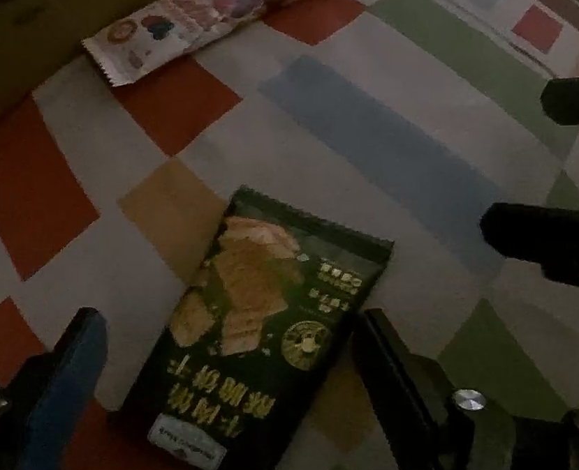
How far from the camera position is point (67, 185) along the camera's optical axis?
140mm

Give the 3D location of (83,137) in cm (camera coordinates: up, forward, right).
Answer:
(3.7, 14.8, -7.8)

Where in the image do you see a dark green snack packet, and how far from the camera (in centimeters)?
(262, 344), 11.4 centimeters

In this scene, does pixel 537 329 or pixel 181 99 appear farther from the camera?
pixel 181 99

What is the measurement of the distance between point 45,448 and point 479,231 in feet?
0.464

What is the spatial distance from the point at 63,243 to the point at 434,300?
4.88 inches

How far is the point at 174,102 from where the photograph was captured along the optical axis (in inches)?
6.09

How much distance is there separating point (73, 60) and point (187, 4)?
57mm

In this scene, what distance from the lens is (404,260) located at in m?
0.136

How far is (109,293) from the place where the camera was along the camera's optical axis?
127mm

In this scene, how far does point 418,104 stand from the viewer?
0.519 feet

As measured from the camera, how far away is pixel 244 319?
116mm

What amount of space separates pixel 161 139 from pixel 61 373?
0.309ft

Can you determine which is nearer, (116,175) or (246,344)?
(246,344)

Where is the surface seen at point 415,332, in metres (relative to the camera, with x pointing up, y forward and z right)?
(-0.030, 0.127, 0.040)

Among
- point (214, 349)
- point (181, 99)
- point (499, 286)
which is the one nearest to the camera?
point (214, 349)

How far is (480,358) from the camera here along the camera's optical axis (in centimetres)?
12.5

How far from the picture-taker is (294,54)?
0.542 feet
